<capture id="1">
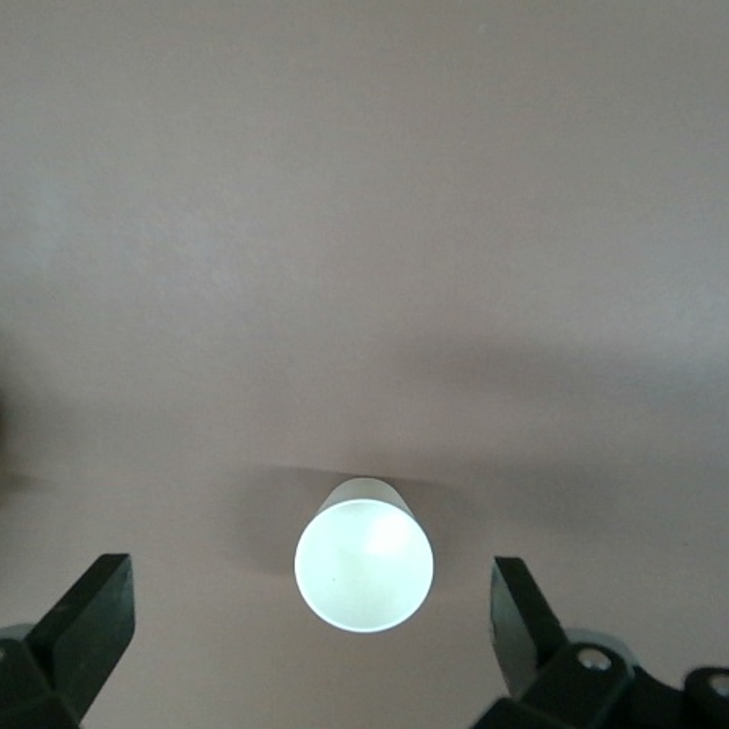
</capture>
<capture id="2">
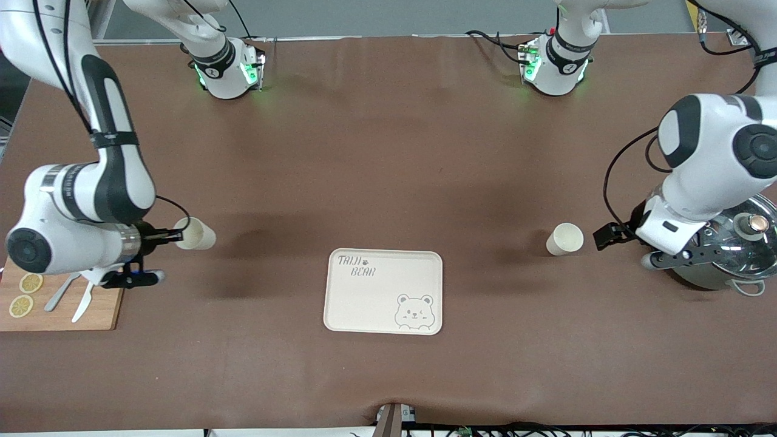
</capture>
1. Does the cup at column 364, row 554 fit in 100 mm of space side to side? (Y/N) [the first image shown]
Y
